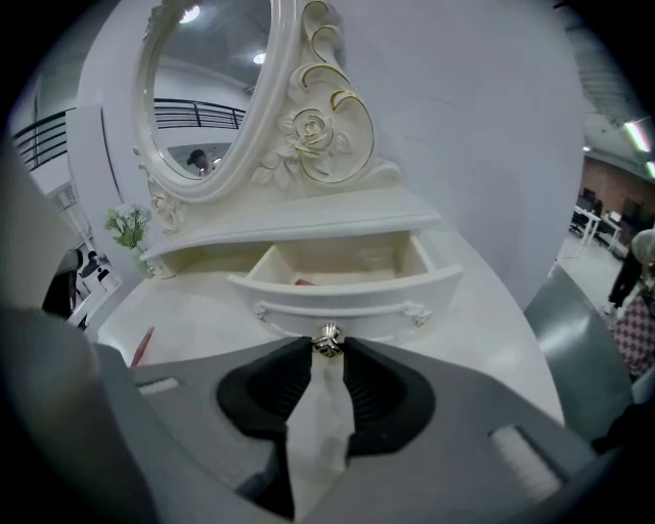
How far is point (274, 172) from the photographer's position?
239 millimetres

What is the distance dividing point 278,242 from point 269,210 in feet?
0.335

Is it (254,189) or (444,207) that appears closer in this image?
(444,207)

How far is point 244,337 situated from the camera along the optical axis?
157 millimetres

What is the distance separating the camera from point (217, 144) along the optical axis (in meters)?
0.244

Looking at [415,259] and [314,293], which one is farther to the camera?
[415,259]

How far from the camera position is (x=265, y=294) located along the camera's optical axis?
11.0 cm

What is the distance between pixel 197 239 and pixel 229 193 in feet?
0.395

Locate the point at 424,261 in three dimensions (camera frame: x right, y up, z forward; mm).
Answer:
(73, -1, 107)

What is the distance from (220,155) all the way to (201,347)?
360mm

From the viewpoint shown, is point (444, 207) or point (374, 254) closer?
point (374, 254)

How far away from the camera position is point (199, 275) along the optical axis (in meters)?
0.298

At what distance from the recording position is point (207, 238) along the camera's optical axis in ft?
0.665

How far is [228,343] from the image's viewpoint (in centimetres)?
15.2

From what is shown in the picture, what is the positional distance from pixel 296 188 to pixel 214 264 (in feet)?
0.878

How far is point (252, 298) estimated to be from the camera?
11.7 centimetres

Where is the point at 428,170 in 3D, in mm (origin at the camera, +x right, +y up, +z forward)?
(165, 150, 209)

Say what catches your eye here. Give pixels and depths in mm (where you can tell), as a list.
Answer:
- dressing table (481, 297)
- red stick (141, 346)
- flowers (128, 223)
- drawer (342, 302): 102 mm
- ornate mirror (205, 92)
